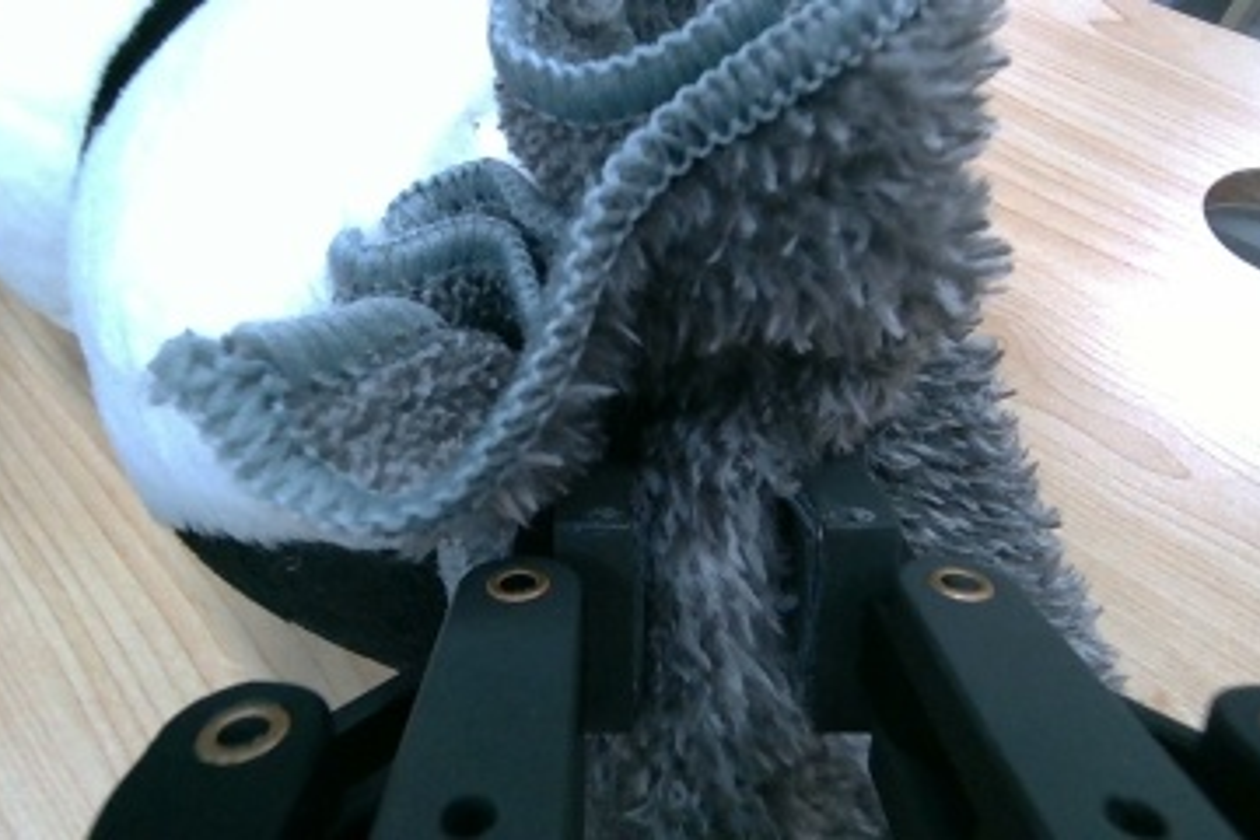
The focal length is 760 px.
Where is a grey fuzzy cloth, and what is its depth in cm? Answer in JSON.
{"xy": [733, 264], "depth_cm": 7.8}
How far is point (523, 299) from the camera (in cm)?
8.8
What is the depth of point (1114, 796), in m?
0.047
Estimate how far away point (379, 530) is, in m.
0.079
